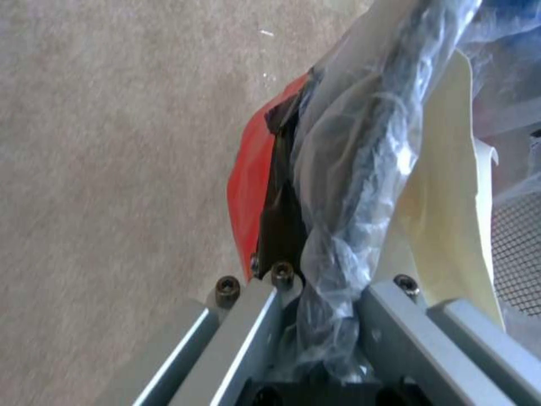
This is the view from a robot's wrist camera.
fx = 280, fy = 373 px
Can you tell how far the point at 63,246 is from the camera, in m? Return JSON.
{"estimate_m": 0.338}
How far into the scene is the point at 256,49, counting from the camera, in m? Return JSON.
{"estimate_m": 0.535}
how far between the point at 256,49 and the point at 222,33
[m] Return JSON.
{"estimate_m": 0.071}
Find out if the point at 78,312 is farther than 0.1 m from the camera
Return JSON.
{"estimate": true}
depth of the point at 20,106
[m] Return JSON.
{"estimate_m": 0.319}
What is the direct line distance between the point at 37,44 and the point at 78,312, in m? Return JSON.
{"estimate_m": 0.254}
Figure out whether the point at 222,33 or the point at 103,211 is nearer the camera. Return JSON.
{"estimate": "point at 103,211"}
